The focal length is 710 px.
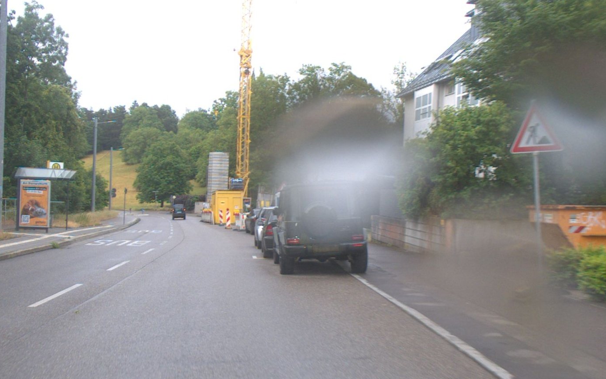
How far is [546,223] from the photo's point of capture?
18.4 meters

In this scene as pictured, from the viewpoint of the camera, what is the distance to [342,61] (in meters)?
79.4

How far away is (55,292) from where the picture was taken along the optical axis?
12269 millimetres

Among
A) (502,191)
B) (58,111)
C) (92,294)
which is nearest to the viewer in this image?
(92,294)

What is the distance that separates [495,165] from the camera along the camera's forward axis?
19.6m

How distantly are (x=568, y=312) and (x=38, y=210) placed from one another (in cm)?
2605

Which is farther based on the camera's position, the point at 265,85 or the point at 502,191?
the point at 265,85

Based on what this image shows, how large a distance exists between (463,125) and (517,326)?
9742 mm

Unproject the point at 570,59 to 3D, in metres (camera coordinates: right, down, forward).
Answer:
(6.85, -3.17, 18.64)

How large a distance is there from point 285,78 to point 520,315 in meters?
67.9

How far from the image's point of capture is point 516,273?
1531 cm

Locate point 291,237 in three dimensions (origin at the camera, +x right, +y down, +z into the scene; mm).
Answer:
(-246, 980, 15263)

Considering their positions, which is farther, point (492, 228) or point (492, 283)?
point (492, 228)

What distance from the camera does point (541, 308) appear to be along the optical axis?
34.0 feet

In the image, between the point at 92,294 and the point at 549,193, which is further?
the point at 549,193

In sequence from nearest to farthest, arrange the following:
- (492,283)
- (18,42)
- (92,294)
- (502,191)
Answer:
(92,294) → (492,283) → (502,191) → (18,42)

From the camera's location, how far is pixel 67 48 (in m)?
49.6

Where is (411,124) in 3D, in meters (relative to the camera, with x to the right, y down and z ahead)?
(6.91, -3.97, 45.64)

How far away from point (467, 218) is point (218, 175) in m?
53.6

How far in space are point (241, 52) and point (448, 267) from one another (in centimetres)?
5932

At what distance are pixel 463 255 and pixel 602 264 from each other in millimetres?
7226

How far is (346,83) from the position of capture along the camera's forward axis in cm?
7789

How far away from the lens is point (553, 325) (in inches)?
350
